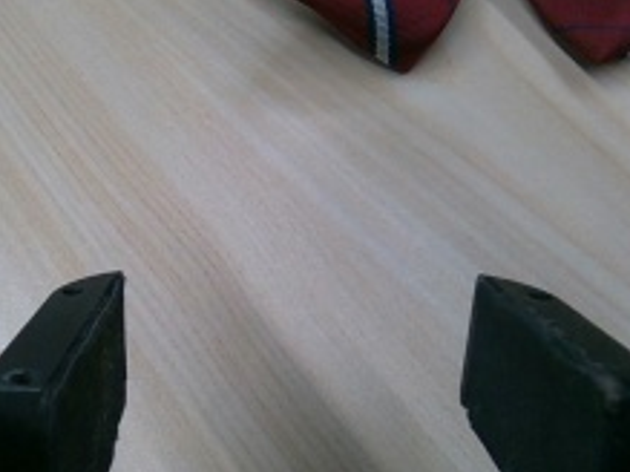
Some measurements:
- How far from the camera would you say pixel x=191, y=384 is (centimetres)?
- Looks like 13.7 cm.
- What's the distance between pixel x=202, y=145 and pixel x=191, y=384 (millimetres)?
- Roughly 63 mm in a straight line.
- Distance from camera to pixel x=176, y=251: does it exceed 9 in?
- no
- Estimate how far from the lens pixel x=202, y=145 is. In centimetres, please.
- About 16.3 cm.
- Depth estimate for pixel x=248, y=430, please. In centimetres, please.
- Somewhere near 13.3 cm.
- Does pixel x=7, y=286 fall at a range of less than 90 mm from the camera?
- no
